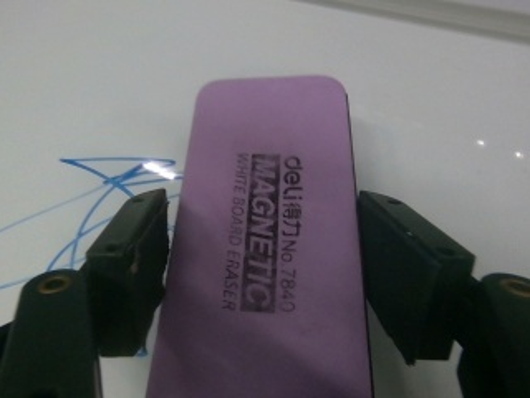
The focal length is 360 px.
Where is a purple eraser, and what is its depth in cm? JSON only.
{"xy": [262, 329], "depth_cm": 7.8}
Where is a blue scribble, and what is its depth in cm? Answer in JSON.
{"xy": [118, 184], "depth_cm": 14.7}
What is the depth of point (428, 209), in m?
0.125
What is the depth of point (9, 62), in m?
0.196
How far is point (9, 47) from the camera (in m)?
0.203
